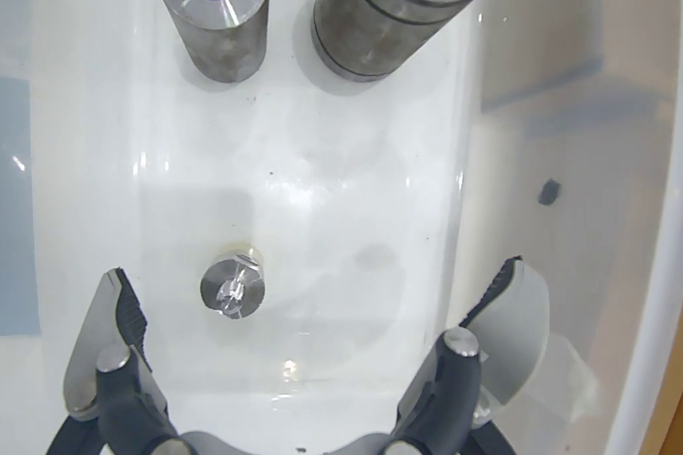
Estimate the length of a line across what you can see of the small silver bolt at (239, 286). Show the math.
True size ≈ 2.4 cm
Edge pixels: (206, 270), (263, 298)
Apparent size = √((263 − 206)² + (298 − 270)²) = 64 px
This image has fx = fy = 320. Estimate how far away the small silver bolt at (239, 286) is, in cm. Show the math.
Distance from the camera = focal length × true size / apparent size = 320 × 2.4 / 64 = 12.0 cm
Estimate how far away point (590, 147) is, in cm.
10.4
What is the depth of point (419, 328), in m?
0.19
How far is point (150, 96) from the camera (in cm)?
14.9
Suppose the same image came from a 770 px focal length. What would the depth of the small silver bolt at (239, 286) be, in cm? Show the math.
Distance from the camera = focal length × true size / apparent size = 770 × 2.4 / 64 = 28.9 cm
